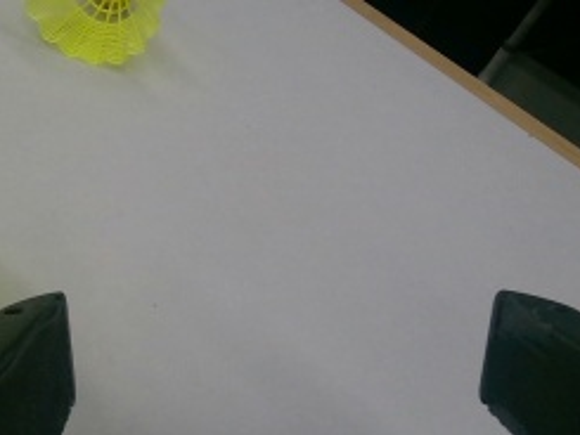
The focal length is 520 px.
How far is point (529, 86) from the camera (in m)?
1.49
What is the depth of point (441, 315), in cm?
22.0
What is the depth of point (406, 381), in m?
0.19
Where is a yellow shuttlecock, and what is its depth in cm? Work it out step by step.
Location: (100, 29)
Edges: (41, 31), (155, 31)
Span in the image = 155 - 41 = 114 px
Physical span ≈ 5.4 cm
Depth = focal length · physical span / span in the image = 520 · 5.4 / 114 = 24.6 cm
